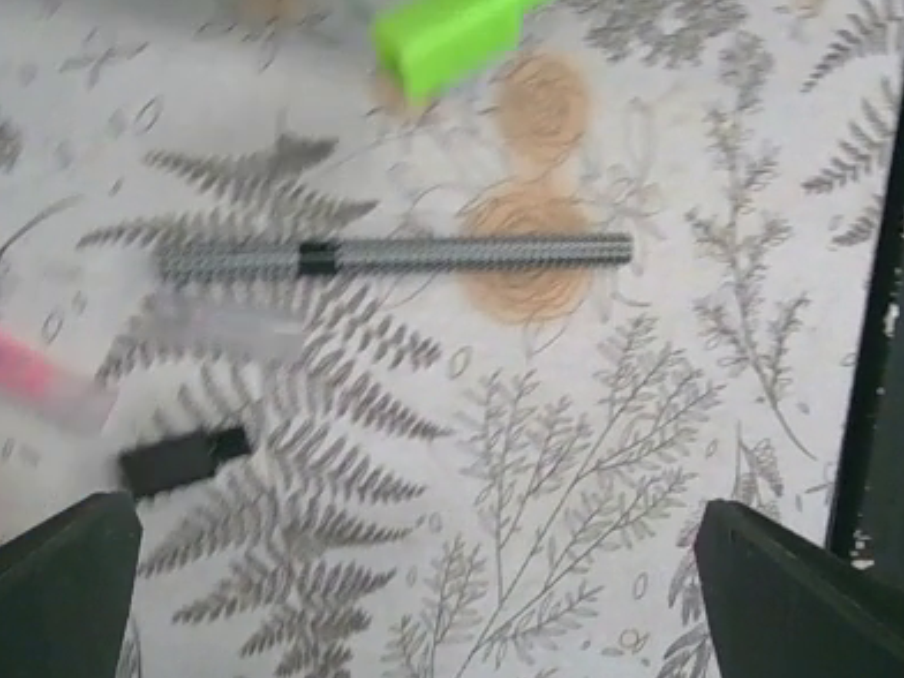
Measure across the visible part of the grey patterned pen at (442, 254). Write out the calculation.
Actual size: about 13.1 cm
Opposite edges: (155, 264), (632, 248)
Apparent size = sqrt((632 - 155)^2 + (264 - 248)^2) = 477 px
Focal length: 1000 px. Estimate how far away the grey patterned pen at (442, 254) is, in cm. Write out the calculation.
Distance = focal length * actual size / apparent size = 1000 * 13.1 / 477 = 27.5 cm
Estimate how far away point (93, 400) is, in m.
0.259
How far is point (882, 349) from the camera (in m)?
0.314
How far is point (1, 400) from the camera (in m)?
0.254
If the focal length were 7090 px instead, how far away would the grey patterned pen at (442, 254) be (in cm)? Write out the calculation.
Distance = focal length * actual size / apparent size = 7090 * 13.1 / 477 = 194.7 cm
